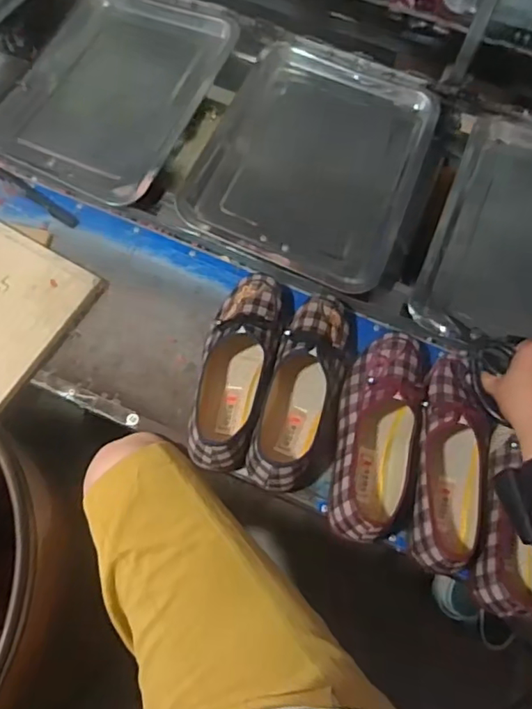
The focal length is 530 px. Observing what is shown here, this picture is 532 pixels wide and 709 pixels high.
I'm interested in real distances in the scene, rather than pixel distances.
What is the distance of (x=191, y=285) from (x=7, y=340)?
0.748 feet

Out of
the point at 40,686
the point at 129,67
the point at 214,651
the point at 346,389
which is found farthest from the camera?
the point at 40,686

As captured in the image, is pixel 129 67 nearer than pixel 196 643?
No

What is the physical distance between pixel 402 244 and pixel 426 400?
0.712 feet

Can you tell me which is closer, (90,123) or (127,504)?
(127,504)

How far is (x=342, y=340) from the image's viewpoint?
24.53 inches

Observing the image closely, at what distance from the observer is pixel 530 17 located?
94.0cm

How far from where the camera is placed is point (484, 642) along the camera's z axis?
37.63 inches

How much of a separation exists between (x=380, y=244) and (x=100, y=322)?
1.201 ft

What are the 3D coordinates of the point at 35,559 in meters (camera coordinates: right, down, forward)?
(-0.252, 0.225, 0.586)

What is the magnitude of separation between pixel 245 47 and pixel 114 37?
20.1 centimetres

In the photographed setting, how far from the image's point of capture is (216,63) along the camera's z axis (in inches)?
31.00

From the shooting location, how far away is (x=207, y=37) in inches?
31.70

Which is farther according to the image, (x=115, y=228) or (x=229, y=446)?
(x=115, y=228)

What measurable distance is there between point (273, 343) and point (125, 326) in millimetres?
196

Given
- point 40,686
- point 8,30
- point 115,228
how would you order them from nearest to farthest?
point 115,228, point 40,686, point 8,30

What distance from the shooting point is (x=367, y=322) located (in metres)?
0.68

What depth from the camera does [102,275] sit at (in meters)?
0.69

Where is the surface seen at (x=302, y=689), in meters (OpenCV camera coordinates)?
(0.033, 0.297, 0.475)

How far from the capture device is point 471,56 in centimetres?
74.1

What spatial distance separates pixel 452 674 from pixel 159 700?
70.1 cm

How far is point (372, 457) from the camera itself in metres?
0.60

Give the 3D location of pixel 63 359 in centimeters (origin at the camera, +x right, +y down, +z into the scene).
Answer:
(-24.3, 0.6, 64.3)
